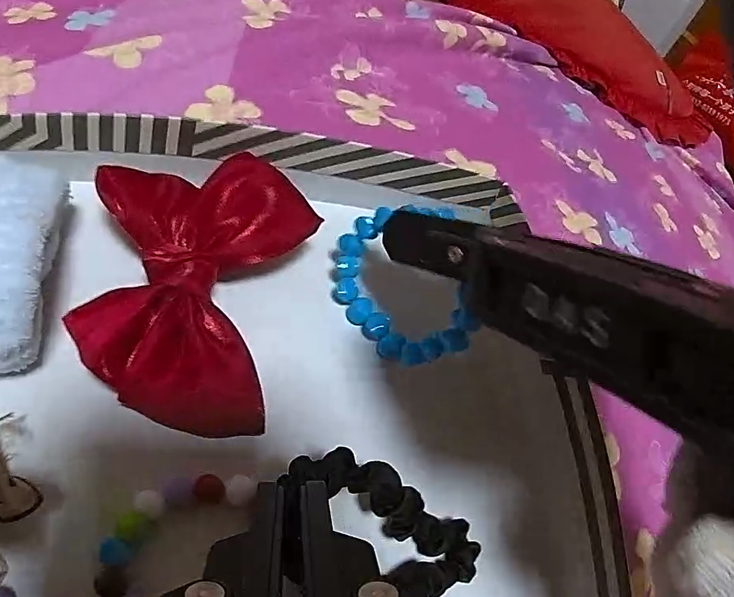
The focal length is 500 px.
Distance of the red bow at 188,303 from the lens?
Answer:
15.4 centimeters
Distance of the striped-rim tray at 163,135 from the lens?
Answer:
17.9 centimeters
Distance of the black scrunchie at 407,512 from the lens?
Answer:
14.7 centimeters
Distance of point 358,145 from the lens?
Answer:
20.4 centimeters
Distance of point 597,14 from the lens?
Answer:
56.8 centimeters
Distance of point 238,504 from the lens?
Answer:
13.9 centimeters
